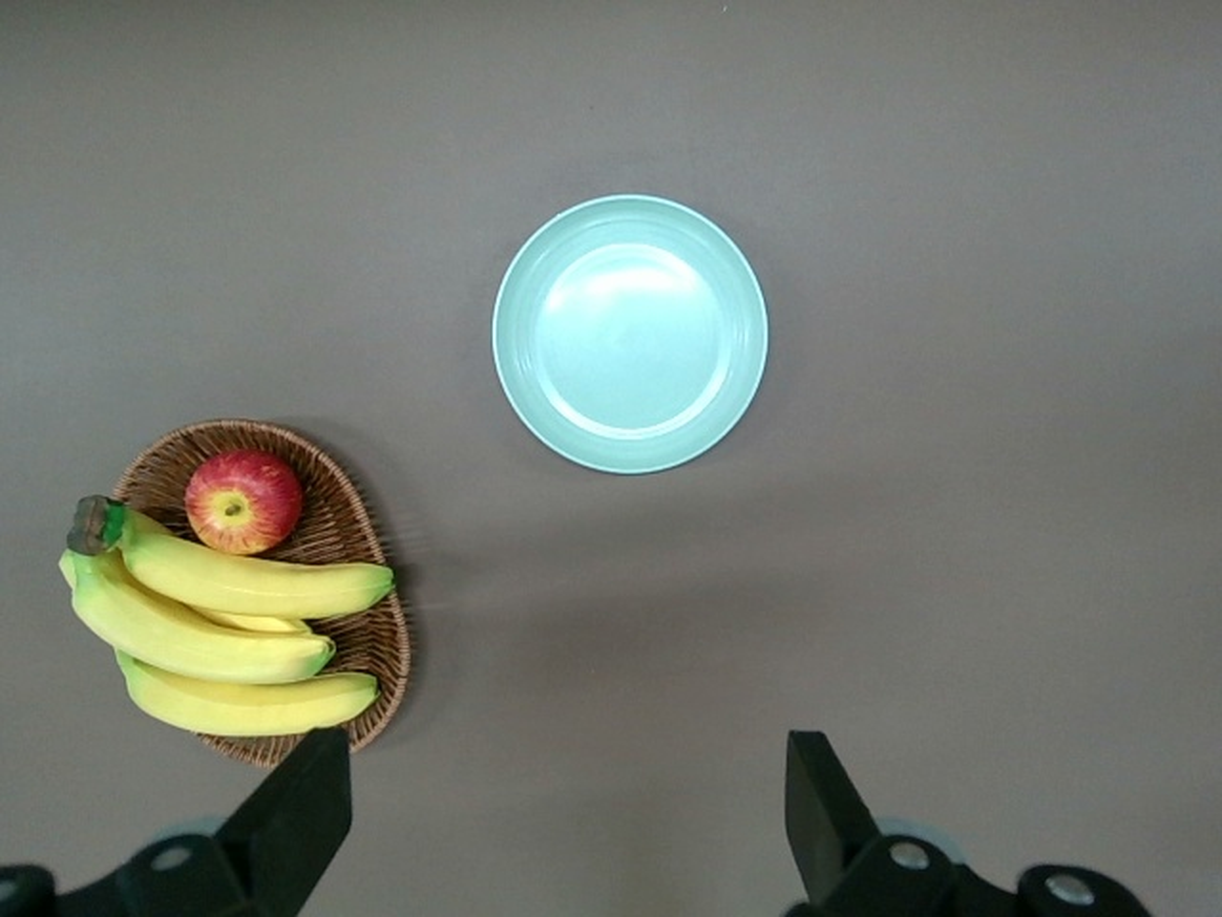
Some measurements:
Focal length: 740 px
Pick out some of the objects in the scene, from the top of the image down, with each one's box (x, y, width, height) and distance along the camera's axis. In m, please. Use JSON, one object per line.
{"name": "light blue plate", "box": [493, 195, 275, 279], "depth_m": 0.548}
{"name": "brown wicker basket", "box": [113, 420, 299, 348], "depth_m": 0.560}
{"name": "red apple", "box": [185, 449, 119, 105], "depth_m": 0.513}
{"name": "yellow banana bunch", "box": [59, 497, 334, 239], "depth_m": 0.510}

